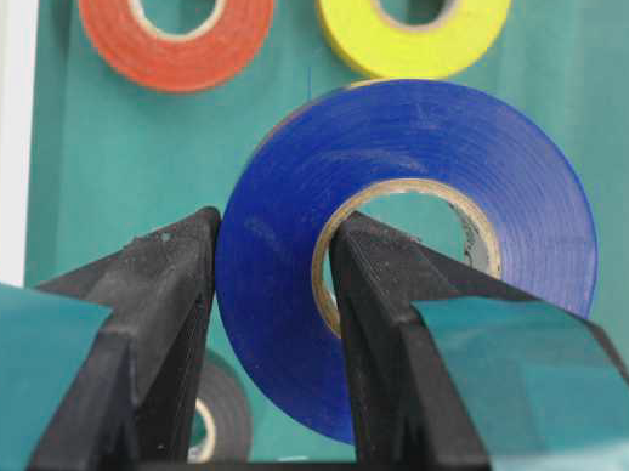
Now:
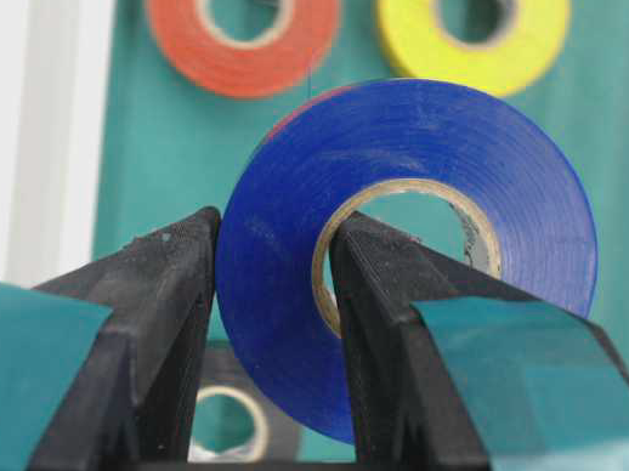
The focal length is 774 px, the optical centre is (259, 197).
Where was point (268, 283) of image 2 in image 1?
moved
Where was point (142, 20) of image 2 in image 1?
[73, 16]
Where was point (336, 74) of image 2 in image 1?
[279, 64]
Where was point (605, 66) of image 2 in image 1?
[554, 42]
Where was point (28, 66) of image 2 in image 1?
out of view
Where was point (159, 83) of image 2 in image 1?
[95, 81]
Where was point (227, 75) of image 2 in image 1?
[163, 71]
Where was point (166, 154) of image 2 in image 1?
[106, 156]
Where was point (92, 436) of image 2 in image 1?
on the gripper
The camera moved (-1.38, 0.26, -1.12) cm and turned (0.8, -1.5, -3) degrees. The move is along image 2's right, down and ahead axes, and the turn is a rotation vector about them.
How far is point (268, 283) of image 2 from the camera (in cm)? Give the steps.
Same point in image 1: it moved, so can't triangulate
Depth: about 14.0 cm
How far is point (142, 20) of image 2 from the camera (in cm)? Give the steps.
Same point in image 1: (73, 16)
Lens distortion: small
Corrected for the turn = (73, 16) rotated by (-0.8, 1.5, 3) degrees = (104, 20)
Disparity in x = 104 - 142 = -38 px
Pixels from centre = 104 - 259 = -155 px
Depth = (focal length * move right - pixels from centre * move ahead) / disparity = (774 * (-1.38) - (-155) * (-1.12)) / (-38) = (-1068.12 - 173.6) / (-38) = -1241.72 / (-38) = 32.7 cm
